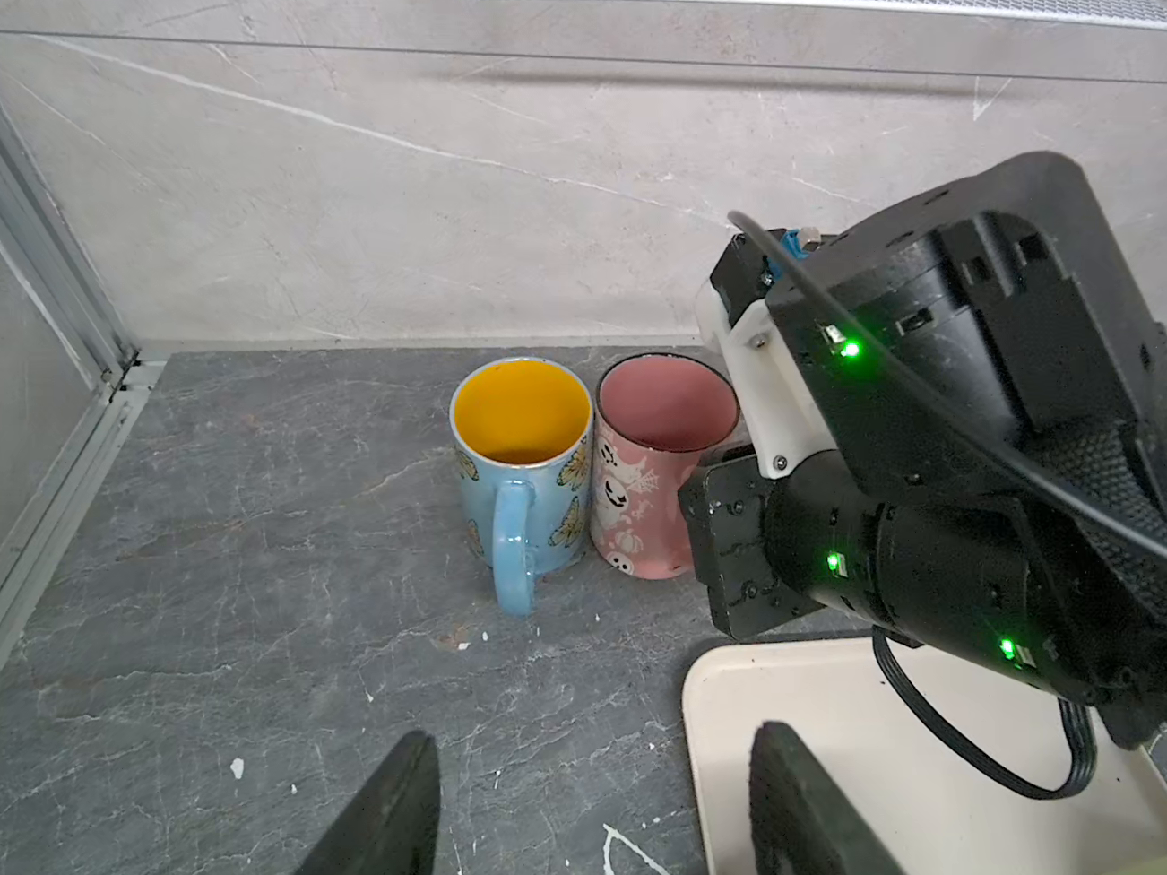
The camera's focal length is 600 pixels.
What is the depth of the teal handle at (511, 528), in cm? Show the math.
Physical span ≈ 7.2 cm
Opposite edges: (511, 481), (513, 615)
Apparent span = √((513 − 511)² + (615 − 481)²) = 134 px
Depth = focal length × physical span ÷ apparent span = 600 × 7.2 ÷ 134 = 32.2 cm
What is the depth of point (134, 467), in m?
0.45
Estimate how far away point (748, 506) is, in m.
0.24
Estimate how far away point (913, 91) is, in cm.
48.1
